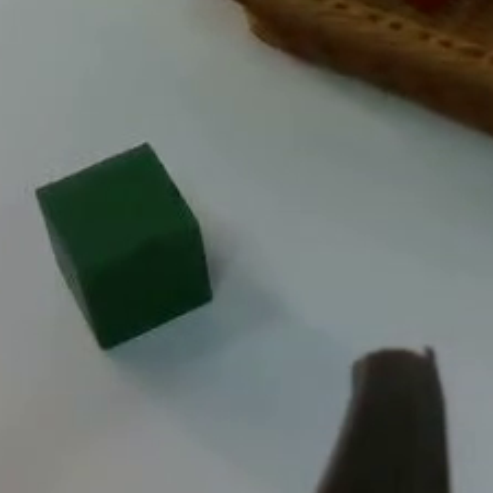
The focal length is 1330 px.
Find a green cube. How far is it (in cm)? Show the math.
Location: (125, 231)
Edge pixels: (94, 167), (163, 323)
Apparent span = √((163 − 94)² + (323 − 167)²) = 171 px
Actual span ≈ 6.7 cm
Depth = focal length × actual span ÷ apparent span = 1330 × 6.7 ÷ 171 = 52.1 cm
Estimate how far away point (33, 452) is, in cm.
49.2
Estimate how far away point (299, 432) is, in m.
0.488
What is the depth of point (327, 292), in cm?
53.3
